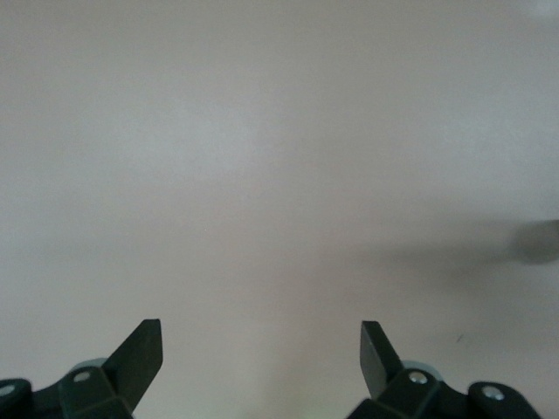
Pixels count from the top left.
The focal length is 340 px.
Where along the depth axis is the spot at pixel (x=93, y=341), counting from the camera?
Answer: 72.2 centimetres
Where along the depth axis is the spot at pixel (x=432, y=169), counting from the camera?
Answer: 60.5 centimetres
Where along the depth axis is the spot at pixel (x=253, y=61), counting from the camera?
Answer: 61.1 centimetres
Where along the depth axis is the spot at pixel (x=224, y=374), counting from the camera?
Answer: 70.1 centimetres
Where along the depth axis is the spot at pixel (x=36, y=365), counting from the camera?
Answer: 74.4 centimetres
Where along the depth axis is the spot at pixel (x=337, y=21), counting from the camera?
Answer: 58.8 centimetres
